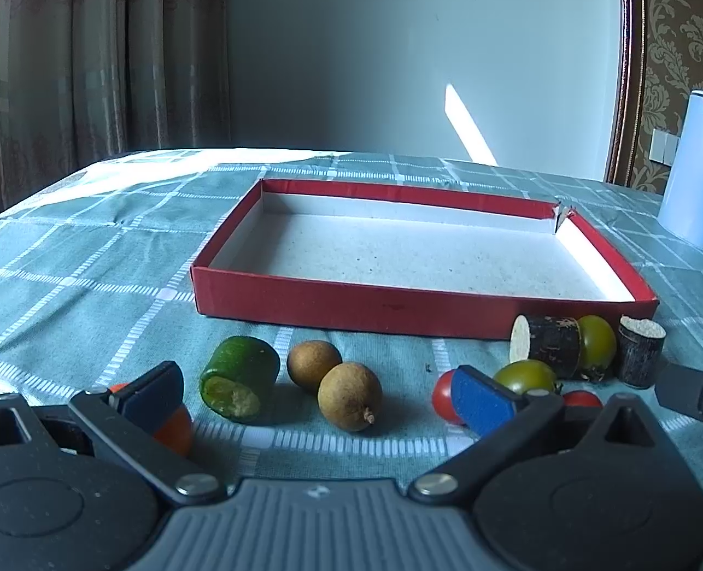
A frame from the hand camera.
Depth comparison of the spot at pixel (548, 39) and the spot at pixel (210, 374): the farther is the spot at pixel (548, 39).
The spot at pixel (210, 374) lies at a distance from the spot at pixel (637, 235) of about 52.7 centimetres.
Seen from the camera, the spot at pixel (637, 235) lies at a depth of 43.8 centimetres.
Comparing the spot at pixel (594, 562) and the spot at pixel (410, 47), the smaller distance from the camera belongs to the spot at pixel (594, 562).
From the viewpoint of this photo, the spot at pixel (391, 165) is 60.7 centimetres away.
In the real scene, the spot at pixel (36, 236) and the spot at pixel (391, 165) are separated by 49.6 centimetres, point to point.
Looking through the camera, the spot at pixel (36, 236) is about 32.0 centimetres away.
